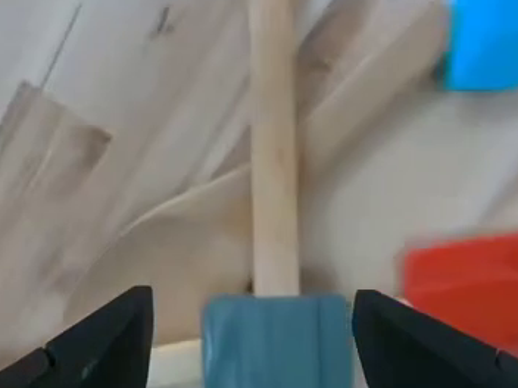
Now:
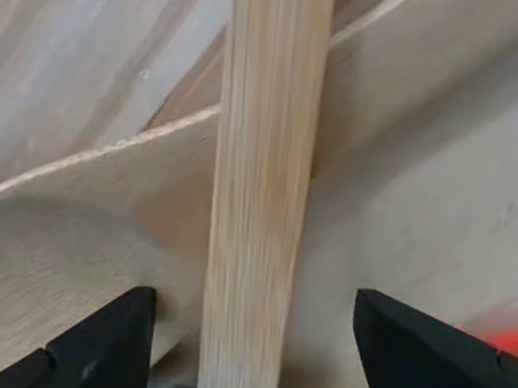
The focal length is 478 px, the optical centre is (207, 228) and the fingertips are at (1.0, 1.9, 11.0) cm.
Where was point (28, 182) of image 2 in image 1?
[160, 211]
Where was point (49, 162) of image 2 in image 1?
[168, 199]
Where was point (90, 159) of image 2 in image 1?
[192, 192]
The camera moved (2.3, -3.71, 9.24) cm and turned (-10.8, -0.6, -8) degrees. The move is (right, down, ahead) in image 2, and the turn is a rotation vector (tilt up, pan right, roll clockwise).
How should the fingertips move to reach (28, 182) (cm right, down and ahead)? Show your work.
Same point in image 1: (160, 211)
Lens distortion: small
Without the rotation = (160, 211) rotated by (10.8, 0.6, 8) degrees = (173, 113)
Parallax in x = 173 - 28 = 145 px
Pixels from centre = 173 - 207 = -34 px
Depth = (focal length * move right - pixels from centre * move ahead) / parallax = (478 * 2.3 - (-34) * 9.24) / 145 = (1099.4 - (-314.16)) / 145 = 1413.56 / 145 = 9.7 cm
Right of the camera = (x - centre x) * depth / focal length = (28 - 207) * 9.7 / 478 = -3.6 cm
Down from the camera = (y - centre y) * depth / focal length = (182 - 228) * 9.7 / 478 = -0.9 cm
Offset = (right, down, depth) - fingertips = (-3.6, -0.9, 9.7) - (1.0, 1.9, 11.0) = (-4.6, -2.8, -1.3) cm
Would the fingertips close on that exact spot? no
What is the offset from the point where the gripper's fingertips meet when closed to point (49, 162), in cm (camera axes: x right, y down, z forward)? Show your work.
Same point in image 1: (168, 199)
Lens distortion: small
Without the rotation = (168, 199) rotated by (10.8, 0.6, 8) degrees = (183, 102)
Parallax in x = 183 - 49 = 134 px
Pixels from centre = 183 - 207 = -24 px
Depth = (focal length * move right - pixels from centre * move ahead) / parallax = (478 * 2.3 - (-24) * 9.24) / 134 = (1099.4 - (-221.76)) / 134 = 1321.16 / 134 = 9.9 cm
Right of the camera = (x - centre x) * depth / focal length = (49 - 207) * 9.9 / 478 = -3.3 cm
Down from the camera = (y - centre y) * depth / focal length = (162 - 228) * 9.9 / 478 = -1.4 cm
Offset = (right, down, depth) - fingertips = (-3.3, -1.4, 9.9) - (1.0, 1.9, 11.0) = (-4.3, -3.3, -1.1) cm
Would the fingertips close on that exact spot? no
